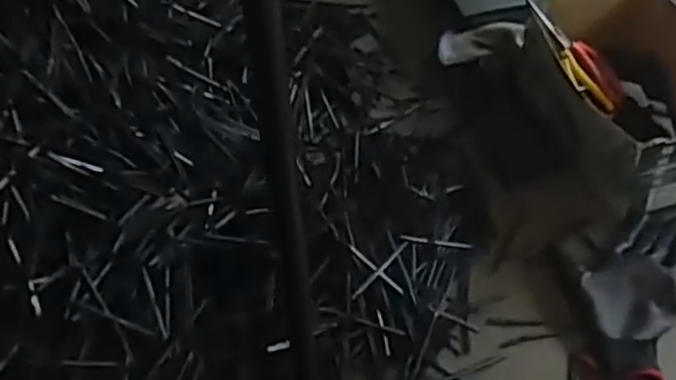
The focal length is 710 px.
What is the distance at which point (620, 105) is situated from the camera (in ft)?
2.88

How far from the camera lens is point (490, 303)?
696 mm

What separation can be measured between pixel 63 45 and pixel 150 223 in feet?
0.67

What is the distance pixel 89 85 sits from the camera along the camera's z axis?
29.28 inches

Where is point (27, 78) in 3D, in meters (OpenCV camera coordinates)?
(-0.279, -0.099, 0.678)

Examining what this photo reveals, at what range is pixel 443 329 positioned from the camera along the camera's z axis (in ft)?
2.21

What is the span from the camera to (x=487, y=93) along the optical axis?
0.96 m

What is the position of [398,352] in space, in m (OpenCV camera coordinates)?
(0.055, 0.149, 0.643)

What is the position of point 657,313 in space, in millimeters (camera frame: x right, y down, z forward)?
(315, 122, 672)

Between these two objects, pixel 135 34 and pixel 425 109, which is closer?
pixel 135 34

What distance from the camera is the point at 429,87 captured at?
95.6 centimetres

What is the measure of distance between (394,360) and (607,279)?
0.23 m

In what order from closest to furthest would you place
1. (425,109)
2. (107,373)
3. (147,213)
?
(107,373) → (147,213) → (425,109)

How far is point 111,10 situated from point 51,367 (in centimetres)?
40.1

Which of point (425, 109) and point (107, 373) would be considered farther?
point (425, 109)

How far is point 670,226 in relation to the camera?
734 millimetres

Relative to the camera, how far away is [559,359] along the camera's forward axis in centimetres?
64.8

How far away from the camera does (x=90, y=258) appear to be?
68.5 centimetres

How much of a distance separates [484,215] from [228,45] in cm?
39.1

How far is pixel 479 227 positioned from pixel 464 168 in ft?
0.30

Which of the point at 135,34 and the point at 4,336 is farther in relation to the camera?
the point at 135,34

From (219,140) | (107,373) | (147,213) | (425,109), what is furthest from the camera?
(425,109)

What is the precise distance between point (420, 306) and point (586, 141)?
10.39 inches
